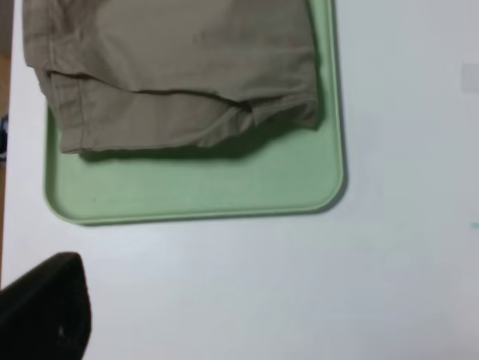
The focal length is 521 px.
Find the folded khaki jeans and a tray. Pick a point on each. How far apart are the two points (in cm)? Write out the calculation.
Folded khaki jeans: pixel (171, 59), depth ≈ 42.4 cm
Tray: pixel (198, 191), depth ≈ 46.0 cm
Gap across the image ≈ 11.1 cm
Depth gap = 46.0 - 42.4 = 3.6 cm
Straight-line distance = √(gap across the image² + depth gap²) = √(11.1² + 3.6²) = 11.7 cm
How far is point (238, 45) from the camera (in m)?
0.42
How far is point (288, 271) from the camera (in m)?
0.45
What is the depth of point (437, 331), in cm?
43.4
